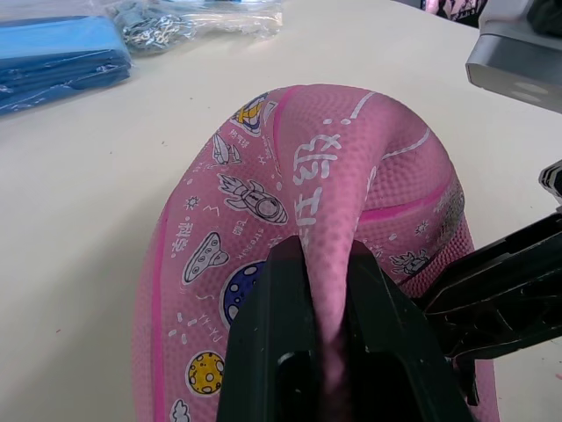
depth of the pink bag near x=334, y=176
Answer:
Approximately 7.1 cm.
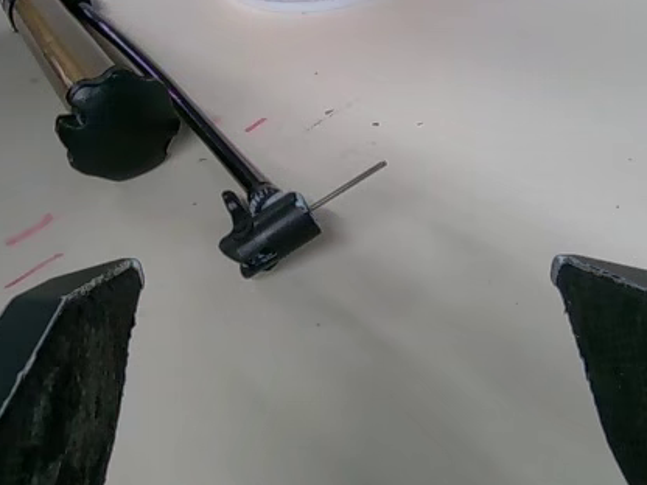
depth of the thin black hose near x=220, y=146
Answer:
Approximately 22.7 cm.
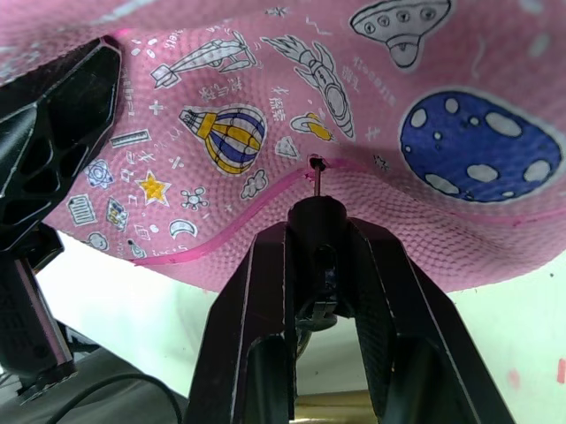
depth of pixel x=130, y=152
Answer:
Approximately 10.8 cm.
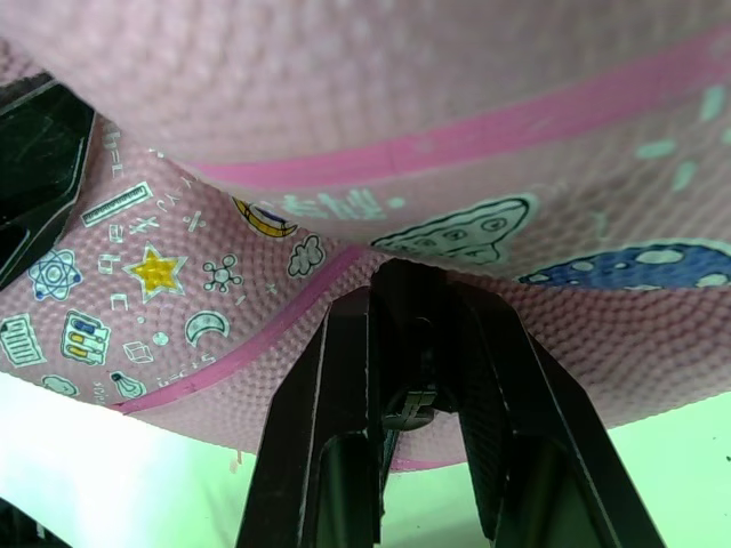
depth of pixel x=459, y=316
Answer:
Approximately 8.3 cm.
